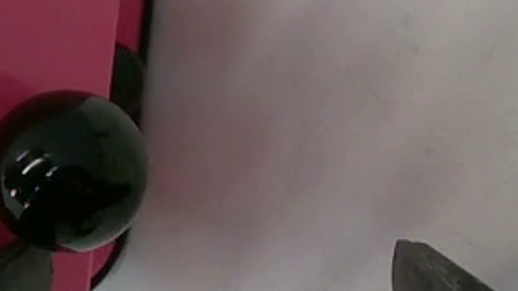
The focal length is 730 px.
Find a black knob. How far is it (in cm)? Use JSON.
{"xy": [65, 156], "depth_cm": 13.1}
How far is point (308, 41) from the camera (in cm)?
25.5
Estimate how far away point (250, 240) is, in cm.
27.9
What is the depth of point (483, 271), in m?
0.218
